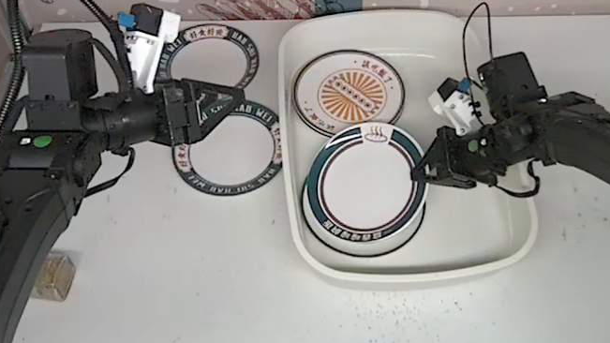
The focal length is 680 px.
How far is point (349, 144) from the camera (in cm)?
101.8
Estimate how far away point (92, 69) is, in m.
0.656
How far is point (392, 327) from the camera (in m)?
0.887
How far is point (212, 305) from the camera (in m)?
0.919
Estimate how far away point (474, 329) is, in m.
0.886
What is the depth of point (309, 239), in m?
0.955
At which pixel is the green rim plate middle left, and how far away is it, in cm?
(239, 156), 108.9 cm
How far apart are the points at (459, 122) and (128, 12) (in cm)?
45.2
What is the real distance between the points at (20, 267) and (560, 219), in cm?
73.0
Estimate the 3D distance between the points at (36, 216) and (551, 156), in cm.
50.4
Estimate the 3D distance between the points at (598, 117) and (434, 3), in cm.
60.7
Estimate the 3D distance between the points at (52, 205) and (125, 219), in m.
0.453
